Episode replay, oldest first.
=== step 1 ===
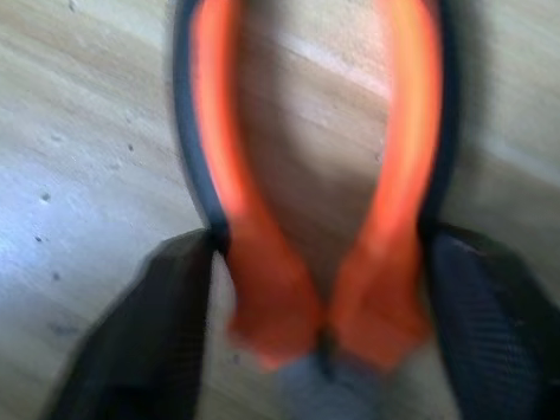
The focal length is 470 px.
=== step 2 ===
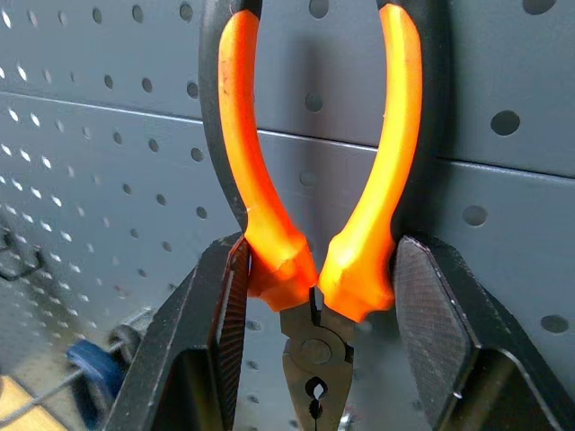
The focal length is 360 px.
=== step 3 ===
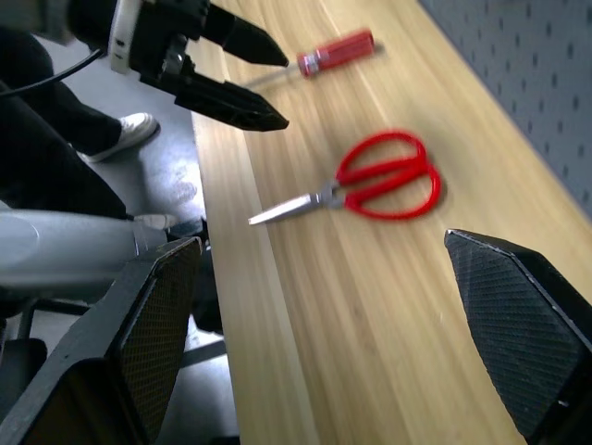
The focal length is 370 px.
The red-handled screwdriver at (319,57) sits 0.397 meters from the camera.
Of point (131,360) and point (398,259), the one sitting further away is point (398,259).
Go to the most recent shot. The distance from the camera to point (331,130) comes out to 0.361 meters.
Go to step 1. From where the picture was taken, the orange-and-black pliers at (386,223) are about 0.095 meters away.
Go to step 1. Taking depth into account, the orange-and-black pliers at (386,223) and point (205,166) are 0.039 meters apart.
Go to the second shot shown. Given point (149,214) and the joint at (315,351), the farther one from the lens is point (149,214).
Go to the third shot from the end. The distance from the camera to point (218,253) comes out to 0.101 meters.
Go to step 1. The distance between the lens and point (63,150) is 0.110 meters.
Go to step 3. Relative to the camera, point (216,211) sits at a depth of 0.350 meters.
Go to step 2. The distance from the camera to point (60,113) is 0.166 meters.
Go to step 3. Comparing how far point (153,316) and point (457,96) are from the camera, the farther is point (457,96).
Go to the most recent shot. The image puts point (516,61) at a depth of 0.289 meters.
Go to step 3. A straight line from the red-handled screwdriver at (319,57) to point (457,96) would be 0.149 meters long.
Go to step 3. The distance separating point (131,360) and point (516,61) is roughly 0.343 meters.
